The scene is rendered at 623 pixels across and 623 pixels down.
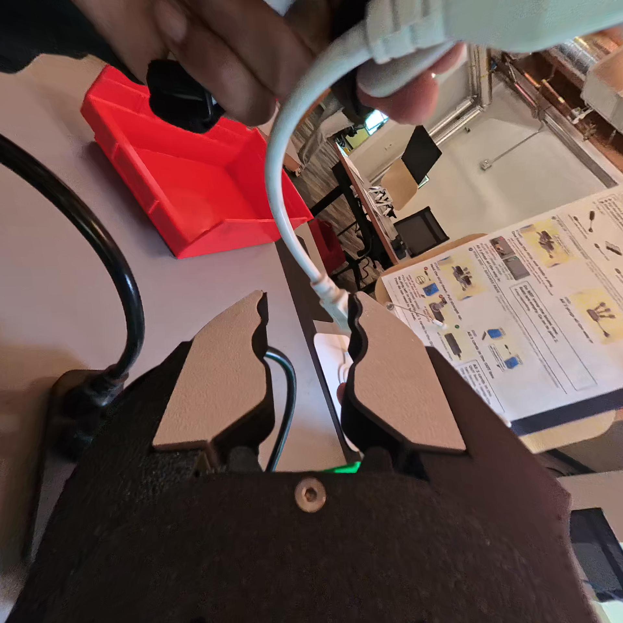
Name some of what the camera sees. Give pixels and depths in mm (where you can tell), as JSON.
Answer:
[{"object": "stand", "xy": [522, 303], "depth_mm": 417}, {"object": "red bin", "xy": [189, 189], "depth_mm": 436}, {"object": "grey table", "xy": [50, 286], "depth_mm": 233}, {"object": "thick black cord", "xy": [111, 249]}]

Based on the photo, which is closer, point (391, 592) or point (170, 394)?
point (391, 592)

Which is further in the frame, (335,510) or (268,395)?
(268,395)

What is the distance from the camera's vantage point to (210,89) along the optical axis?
10.0 centimetres

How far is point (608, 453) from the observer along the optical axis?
11.822ft

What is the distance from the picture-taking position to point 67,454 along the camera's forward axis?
0.576ft

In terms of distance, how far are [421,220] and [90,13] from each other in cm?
303.1

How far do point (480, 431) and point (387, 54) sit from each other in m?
0.110

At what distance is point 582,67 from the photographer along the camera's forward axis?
7.863 feet

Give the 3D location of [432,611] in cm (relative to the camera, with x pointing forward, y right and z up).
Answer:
(3.7, 1.7, -4.3)

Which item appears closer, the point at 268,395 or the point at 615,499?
the point at 268,395

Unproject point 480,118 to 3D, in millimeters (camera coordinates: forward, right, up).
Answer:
(4262, 2754, 3140)

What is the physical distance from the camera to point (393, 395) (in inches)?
2.90

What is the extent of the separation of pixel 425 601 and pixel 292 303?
49.4cm

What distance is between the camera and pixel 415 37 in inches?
2.64

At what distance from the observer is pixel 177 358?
8.6 cm

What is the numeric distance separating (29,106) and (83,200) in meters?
0.123

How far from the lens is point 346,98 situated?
11.7 centimetres
